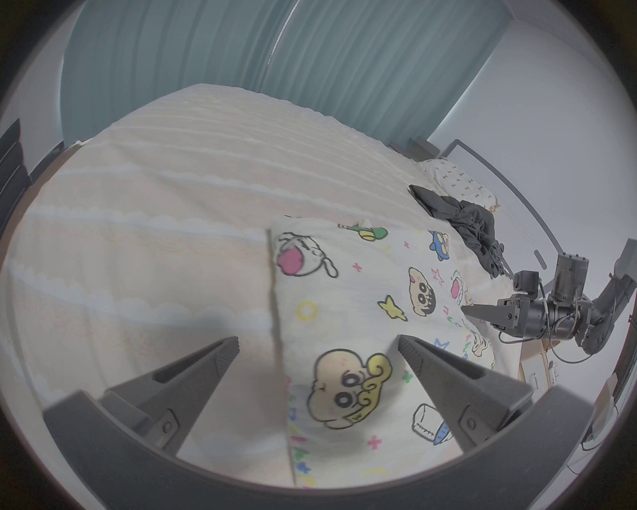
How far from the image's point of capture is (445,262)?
182 mm

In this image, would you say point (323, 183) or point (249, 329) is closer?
point (249, 329)

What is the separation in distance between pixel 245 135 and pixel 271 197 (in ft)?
0.659

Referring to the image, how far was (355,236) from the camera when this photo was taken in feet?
0.439

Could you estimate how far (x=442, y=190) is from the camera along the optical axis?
1.003 m

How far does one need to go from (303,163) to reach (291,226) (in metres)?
0.217

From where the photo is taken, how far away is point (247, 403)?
0.251ft

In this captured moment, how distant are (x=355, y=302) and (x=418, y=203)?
50.4 centimetres

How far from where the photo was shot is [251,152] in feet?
0.808

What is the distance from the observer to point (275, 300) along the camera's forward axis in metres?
0.126

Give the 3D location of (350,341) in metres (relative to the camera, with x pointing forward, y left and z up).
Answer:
(0.083, -0.017, -0.045)

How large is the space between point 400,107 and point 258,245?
1.802 m

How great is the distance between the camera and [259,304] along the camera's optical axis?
0.393ft

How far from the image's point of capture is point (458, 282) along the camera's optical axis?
185mm

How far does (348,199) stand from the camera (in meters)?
0.274

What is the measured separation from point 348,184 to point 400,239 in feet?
0.654

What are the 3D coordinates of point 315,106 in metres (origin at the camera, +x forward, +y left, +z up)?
(1.019, 0.016, 1.088)

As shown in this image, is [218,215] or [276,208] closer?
[218,215]

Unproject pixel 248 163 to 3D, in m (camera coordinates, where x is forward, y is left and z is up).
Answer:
(0.223, 0.100, 0.133)

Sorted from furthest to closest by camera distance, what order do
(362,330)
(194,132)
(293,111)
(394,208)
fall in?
(293,111) > (394,208) > (194,132) > (362,330)

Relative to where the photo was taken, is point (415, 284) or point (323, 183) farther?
point (323, 183)

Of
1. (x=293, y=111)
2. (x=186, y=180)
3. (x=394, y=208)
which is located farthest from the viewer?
(x=293, y=111)

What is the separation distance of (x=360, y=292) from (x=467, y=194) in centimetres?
149.2
